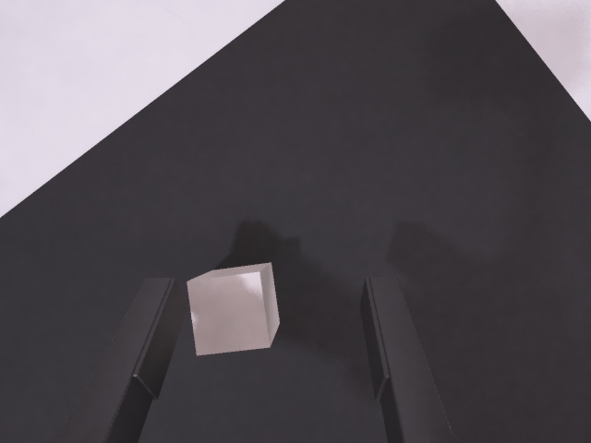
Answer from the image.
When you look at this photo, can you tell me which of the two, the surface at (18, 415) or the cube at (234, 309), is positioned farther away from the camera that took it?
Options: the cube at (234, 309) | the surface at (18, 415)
the surface at (18, 415)

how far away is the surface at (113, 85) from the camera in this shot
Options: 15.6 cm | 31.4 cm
15.6 cm

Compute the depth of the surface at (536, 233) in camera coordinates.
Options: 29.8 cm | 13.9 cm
13.9 cm

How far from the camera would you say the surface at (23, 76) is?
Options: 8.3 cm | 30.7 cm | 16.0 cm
16.0 cm

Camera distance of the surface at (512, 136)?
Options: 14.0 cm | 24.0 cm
14.0 cm

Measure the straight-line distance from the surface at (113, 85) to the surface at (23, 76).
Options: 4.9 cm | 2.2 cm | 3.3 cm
4.9 cm

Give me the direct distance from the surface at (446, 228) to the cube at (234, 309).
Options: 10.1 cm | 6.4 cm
10.1 cm

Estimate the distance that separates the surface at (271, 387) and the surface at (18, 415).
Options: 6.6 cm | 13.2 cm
13.2 cm

